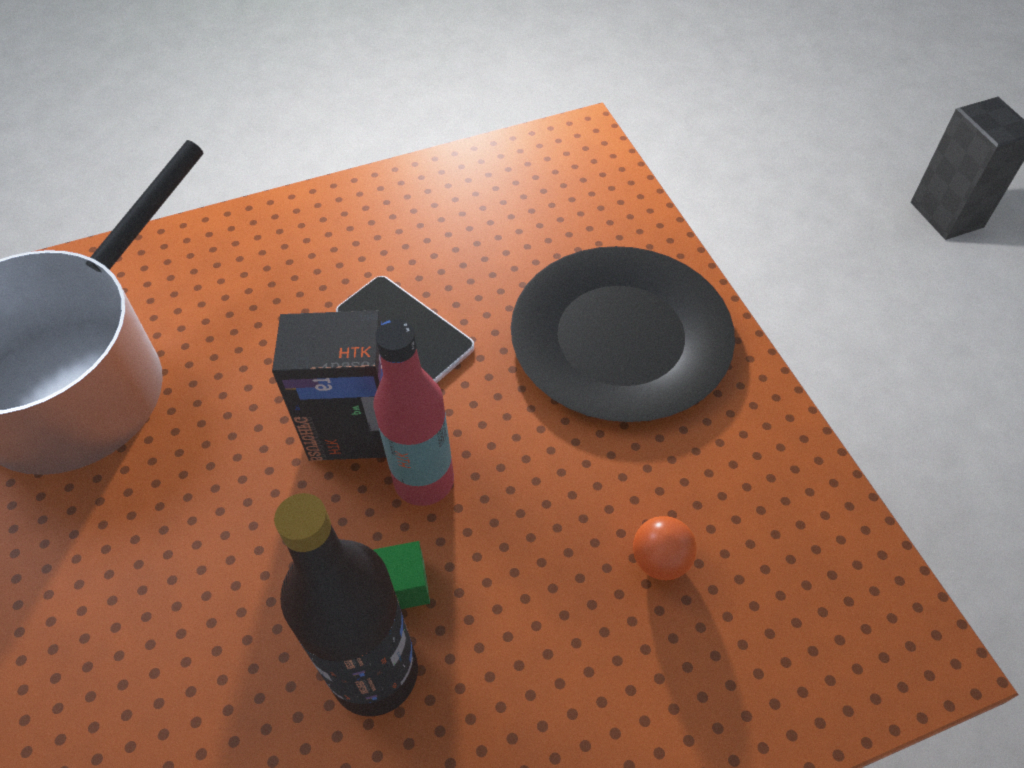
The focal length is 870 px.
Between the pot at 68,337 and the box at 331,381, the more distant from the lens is the pot.
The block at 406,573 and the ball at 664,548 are 9 inches apart.
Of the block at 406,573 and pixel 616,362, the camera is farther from pixel 616,362.
